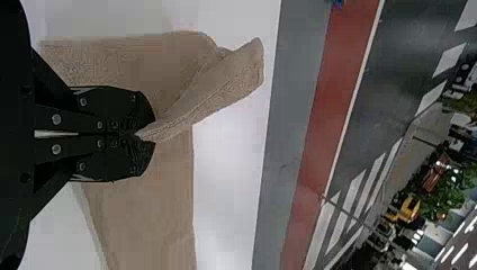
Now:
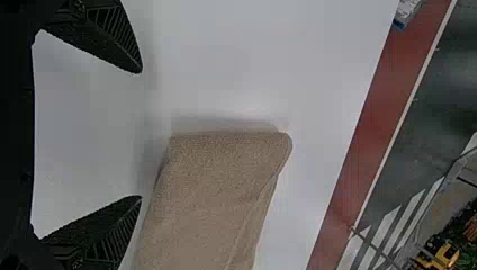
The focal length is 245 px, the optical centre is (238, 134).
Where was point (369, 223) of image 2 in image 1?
[338, 188]
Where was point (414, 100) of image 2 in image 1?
[366, 71]
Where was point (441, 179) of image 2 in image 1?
[399, 141]
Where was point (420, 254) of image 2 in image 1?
[387, 211]
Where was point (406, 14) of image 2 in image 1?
out of view
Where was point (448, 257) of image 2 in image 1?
[411, 208]
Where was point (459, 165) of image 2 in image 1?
[414, 126]
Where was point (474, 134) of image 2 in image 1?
[423, 97]
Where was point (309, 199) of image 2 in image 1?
[239, 172]
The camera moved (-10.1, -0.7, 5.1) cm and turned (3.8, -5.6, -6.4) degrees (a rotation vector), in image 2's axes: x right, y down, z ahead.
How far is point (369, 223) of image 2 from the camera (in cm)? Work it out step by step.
Match in image 1: (338, 188)
Lens distortion: small
Corrected for the turn = (338, 188) rotated by (-3.8, 5.6, 6.4) degrees = (361, 221)
Parallax in x = 361 - 369 = -8 px, too small to triangulate
Depth by eye ≈ 357.2 cm
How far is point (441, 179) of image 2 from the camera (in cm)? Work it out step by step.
Match in image 1: (399, 141)
Lens distortion: small
Corrected for the turn = (399, 141) rotated by (-3.8, 5.6, 6.4) degrees = (434, 179)
Parallax in x = 434 - 441 = -7 px, too small to triangulate
Depth by eye ≈ 505.9 cm
